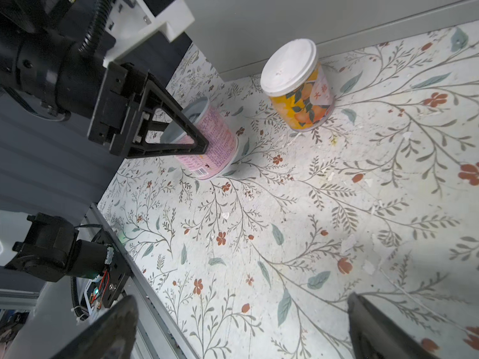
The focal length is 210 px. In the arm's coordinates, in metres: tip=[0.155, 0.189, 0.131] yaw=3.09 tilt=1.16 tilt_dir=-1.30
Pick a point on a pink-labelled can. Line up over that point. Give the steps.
Pink-labelled can: pixel (207, 164)
Spot straight below the gripper: (327, 320)
Error right in the image ≈ -0.084 m
Error up in the image ≈ 0.146 m
Image right, in the arm's axes = (cos(yaw), sin(yaw)) = (cos(3.09), sin(3.09)) = (-0.999, 0.052)
Image up, in the arm's axes = (-sin(yaw), cos(yaw)) = (-0.052, -0.999)
Move = error right * image right + error up * image up = -0.084 * (-0.999, 0.052) + 0.146 * (-0.052, -0.999) = (0.076, -0.150) m
New position = tip + move = (0.155, 0.189) + (0.076, -0.150) = (0.231, 0.039) m
Length of the move = sqrt(0.076^2 + (-0.150)^2) = 0.168 m
Lined up before moving (within 0.02 m)? 0.168 >= 0.02, so no
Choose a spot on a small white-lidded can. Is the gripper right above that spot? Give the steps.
Small white-lidded can: pixel (294, 83)
Spot straight below the gripper: (327, 320)
Error right in the image ≈ 0.031 m, after correcting for the viewing angle (in raw pixels, the point is left of the landing spot)
Error up in the image ≈ 0.190 m
Image right, in the arm's axes = (cos(yaw), sin(yaw)) = (cos(3.09), sin(3.09)) = (-0.999, 0.052)
Image up, in the arm's axes = (-sin(yaw), cos(yaw)) = (-0.052, -0.999)
Move = error right * image right + error up * image up = 0.031 * (-0.999, 0.052) + 0.190 * (-0.052, -0.999) = (-0.041, -0.188) m
New position = tip + move = (0.155, 0.189) + (-0.041, -0.188) = (0.114, 0.001) m
Length of the move = sqrt((-0.041)^2 + (-0.188)^2) = 0.192 m
Lined up (within 0.02 m)? 0.192 >= 0.02, so no
